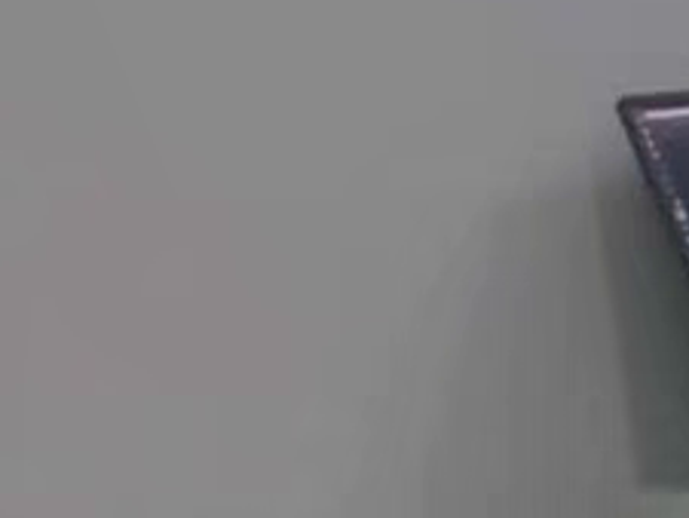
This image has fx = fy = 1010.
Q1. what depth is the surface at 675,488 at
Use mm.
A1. Approximately 701 millimetres.

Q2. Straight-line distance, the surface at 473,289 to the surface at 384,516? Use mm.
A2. It comes to 158 millimetres.

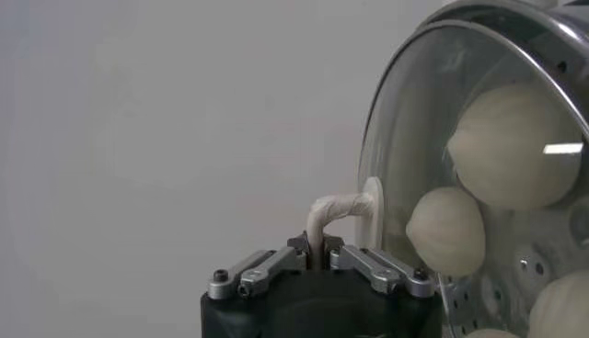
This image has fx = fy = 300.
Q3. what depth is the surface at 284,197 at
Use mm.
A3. Approximately 482 millimetres.

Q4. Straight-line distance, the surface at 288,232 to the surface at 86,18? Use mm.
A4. It comes to 451 millimetres.

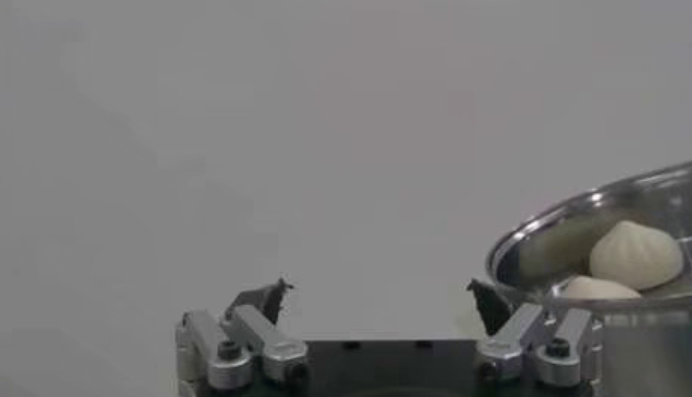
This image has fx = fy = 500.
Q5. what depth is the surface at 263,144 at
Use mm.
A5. Approximately 646 millimetres.

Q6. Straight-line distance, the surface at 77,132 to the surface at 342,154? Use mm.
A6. It comes to 339 millimetres.

